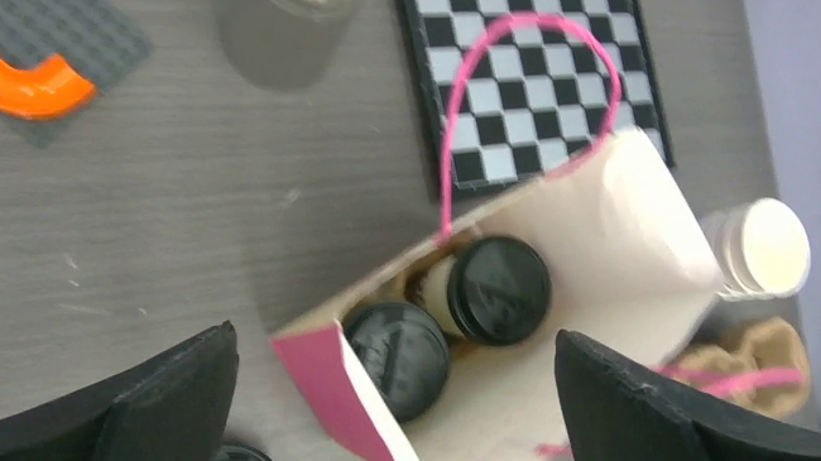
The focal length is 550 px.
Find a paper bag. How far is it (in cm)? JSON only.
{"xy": [603, 217], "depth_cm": 35.9}
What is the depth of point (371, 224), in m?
0.53
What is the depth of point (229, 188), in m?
0.49
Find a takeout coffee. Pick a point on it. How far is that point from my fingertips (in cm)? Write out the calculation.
Where the fingertips would meet: pixel (395, 340), depth ≈ 14.9 cm
Takeout coffee: pixel (480, 291), depth ≈ 41.6 cm
Forward = object depth − fingertip depth = 41.6 − 14.9 = 26.7 cm
Right of the fingertips ≈ 6.1 cm
Down from the fingertips ≈ -0.6 cm
Total distance = √(forward² + right² + down²) = √(26.7² + 6.1² + (-0.6)²) = 27.4 cm
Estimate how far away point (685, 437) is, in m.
0.08
